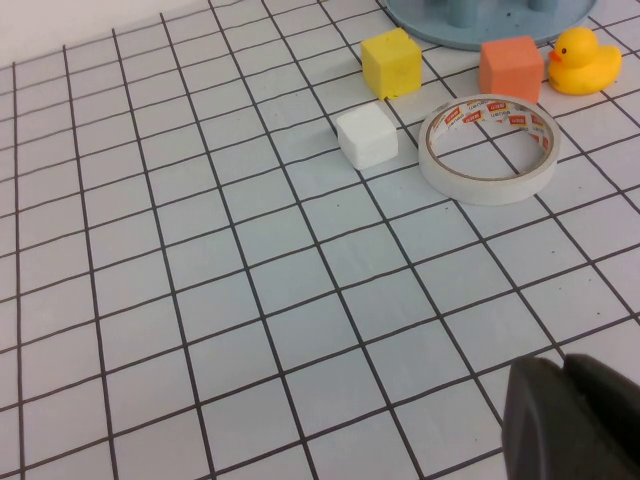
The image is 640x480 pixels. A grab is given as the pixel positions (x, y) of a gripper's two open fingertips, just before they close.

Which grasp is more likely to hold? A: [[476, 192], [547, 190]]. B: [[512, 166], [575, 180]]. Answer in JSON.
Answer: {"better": "B", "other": "finger_hits_object"}

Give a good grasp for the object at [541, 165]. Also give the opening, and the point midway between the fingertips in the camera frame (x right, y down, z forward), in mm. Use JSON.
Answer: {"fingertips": [[524, 156], [574, 160]], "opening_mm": 32, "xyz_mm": [152, -58, 411]}

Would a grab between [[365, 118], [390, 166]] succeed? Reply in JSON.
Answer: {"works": true}

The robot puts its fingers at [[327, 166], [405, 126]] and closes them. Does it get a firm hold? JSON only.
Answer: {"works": true}

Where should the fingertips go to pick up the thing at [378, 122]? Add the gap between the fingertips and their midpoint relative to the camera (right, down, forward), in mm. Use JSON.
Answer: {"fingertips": [[331, 159], [400, 132]], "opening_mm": 55, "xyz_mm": [32, -72, 436]}

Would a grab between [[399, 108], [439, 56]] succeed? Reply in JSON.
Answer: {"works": false, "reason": "slips"}

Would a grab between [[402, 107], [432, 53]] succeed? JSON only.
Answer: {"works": false, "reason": "slips"}

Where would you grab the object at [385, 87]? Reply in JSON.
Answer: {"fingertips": [[357, 86], [423, 64]]}

